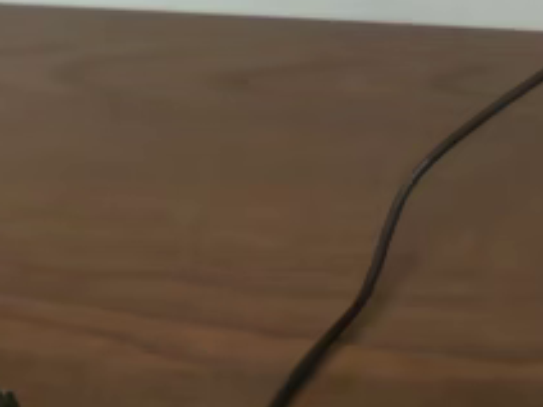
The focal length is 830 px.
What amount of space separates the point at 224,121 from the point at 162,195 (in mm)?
80

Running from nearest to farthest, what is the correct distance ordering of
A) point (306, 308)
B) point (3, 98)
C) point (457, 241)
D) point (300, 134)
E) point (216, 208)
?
point (306, 308) < point (457, 241) < point (216, 208) < point (300, 134) < point (3, 98)

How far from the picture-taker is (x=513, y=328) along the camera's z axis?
33.9cm

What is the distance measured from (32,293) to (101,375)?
0.207 ft

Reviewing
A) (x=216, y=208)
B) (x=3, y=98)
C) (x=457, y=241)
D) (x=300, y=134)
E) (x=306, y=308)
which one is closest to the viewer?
(x=306, y=308)

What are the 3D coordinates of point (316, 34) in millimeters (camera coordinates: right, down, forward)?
(33, -122, 594)

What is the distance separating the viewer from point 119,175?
0.453 metres

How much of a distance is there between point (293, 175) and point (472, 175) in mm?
96

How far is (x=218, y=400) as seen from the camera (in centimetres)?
32.1

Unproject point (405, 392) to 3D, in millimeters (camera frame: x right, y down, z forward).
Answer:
(52, 72, 317)

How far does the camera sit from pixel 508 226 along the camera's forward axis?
397 millimetres

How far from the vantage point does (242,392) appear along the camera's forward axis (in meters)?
0.322

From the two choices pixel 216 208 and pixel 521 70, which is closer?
pixel 216 208

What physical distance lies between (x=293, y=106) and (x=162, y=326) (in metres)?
0.195

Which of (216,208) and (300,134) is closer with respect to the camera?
(216,208)

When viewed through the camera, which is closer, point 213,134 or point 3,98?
point 213,134

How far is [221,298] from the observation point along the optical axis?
0.367 m

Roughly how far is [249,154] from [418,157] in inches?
3.66

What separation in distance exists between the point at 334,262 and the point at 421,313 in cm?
5.1

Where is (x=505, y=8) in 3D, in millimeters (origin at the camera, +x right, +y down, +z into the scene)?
(173, -144, 589)

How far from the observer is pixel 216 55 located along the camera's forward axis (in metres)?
0.570

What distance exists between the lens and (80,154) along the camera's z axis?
1.549 ft

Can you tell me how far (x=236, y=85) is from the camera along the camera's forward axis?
533 millimetres
